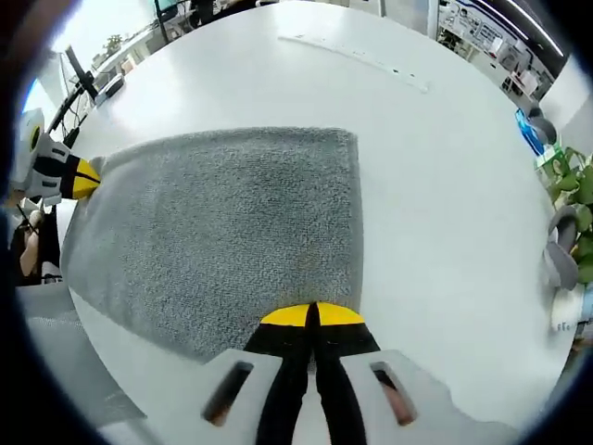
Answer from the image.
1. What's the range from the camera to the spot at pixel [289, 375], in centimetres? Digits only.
5.3
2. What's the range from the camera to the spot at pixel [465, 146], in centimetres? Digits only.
18.1
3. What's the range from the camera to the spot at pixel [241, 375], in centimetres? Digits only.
5.0
